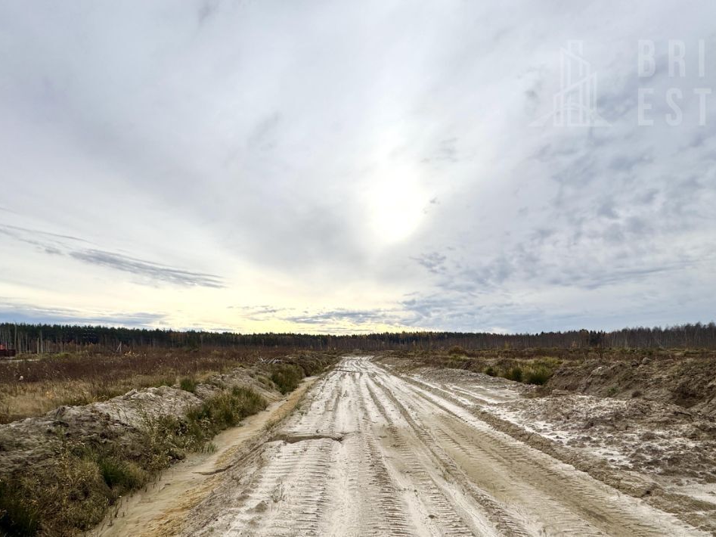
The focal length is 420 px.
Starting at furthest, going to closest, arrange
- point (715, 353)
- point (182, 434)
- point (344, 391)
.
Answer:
point (715, 353) → point (344, 391) → point (182, 434)

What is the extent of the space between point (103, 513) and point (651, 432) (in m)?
10.6

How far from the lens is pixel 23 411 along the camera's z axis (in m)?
10.8

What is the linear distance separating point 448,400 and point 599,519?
37.5 feet

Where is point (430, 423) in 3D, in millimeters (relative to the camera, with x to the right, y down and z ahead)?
(2079, 4503, 11908)

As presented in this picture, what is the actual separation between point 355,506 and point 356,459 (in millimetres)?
2522

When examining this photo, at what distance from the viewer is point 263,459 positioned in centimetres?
801

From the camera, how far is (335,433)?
10.5 meters

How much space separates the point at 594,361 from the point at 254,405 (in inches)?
614

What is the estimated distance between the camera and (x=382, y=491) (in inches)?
246

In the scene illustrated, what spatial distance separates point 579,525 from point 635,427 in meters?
5.68

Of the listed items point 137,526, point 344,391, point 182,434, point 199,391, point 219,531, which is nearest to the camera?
point 219,531

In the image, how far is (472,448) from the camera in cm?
905

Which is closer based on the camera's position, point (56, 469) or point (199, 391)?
point (56, 469)

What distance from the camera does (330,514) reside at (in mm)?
5356

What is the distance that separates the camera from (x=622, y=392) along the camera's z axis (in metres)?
14.9

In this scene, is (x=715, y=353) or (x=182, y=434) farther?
(x=715, y=353)

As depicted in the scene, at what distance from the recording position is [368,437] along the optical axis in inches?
402

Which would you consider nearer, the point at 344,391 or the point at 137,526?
the point at 137,526

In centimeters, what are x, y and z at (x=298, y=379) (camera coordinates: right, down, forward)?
(-437, 821, 3036)

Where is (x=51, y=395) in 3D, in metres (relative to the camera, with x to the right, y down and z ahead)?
(-9.75, 4.07, 13.21)

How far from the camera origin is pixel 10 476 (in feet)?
20.4

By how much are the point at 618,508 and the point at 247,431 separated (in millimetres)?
10436
